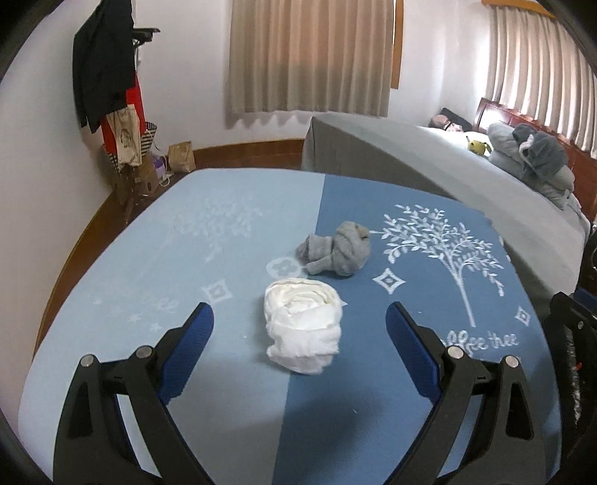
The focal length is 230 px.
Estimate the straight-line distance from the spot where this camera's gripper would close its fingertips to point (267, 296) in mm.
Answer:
36

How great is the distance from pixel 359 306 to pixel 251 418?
126 mm

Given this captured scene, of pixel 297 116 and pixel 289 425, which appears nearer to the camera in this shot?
pixel 289 425

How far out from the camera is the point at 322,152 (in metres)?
1.418

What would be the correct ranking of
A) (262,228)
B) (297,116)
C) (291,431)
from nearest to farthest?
(291,431)
(262,228)
(297,116)

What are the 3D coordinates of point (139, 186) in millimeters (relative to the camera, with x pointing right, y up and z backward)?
(-1029, 373, -1169)

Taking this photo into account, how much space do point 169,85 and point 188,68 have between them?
0.212 metres

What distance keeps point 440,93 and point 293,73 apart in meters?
1.972

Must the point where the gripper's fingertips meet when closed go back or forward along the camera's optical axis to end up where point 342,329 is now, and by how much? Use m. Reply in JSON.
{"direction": "forward", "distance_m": 0.042}

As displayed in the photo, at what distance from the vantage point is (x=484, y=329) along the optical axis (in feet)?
0.526

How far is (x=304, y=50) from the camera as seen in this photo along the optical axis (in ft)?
4.630

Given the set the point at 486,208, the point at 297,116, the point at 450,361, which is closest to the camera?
the point at 450,361

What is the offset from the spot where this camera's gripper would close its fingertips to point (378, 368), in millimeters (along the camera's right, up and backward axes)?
(58, -56, -15)

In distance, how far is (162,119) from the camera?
1.468 metres

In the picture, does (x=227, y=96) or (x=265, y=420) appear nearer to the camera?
(x=265, y=420)

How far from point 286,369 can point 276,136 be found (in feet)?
6.897

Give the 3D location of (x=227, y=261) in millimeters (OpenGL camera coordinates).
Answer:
(-75, -17, -226)

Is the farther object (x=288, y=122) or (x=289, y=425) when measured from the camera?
(x=288, y=122)

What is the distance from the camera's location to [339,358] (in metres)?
0.152

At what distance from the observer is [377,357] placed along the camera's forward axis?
5.99 inches

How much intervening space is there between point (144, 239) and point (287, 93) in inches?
73.21

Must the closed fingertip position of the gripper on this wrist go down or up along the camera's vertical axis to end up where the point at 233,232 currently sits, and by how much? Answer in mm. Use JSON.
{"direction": "up", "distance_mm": 49}

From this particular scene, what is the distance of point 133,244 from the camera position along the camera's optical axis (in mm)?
238

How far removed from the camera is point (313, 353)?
0.410 ft

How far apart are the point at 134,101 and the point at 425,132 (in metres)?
1.887

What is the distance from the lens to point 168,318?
0.167m

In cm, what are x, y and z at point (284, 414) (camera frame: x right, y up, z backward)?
(-1.0, -11.0, -11.9)
